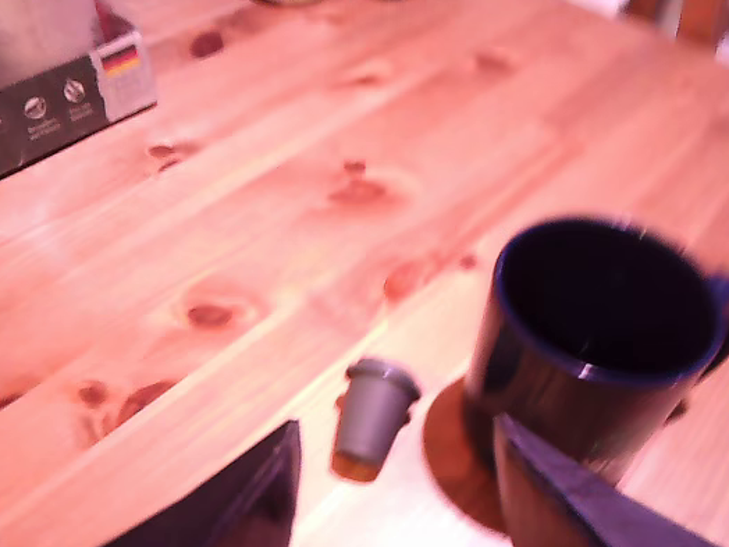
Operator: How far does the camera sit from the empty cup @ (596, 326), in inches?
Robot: 11.3 in
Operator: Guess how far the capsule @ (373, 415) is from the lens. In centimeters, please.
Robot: 27.1 cm
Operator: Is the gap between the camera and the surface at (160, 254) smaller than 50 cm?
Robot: yes
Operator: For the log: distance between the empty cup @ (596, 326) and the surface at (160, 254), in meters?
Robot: 0.237 m
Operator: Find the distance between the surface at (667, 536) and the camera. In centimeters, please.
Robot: 8.1 cm
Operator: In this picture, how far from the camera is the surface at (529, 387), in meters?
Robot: 0.225 m
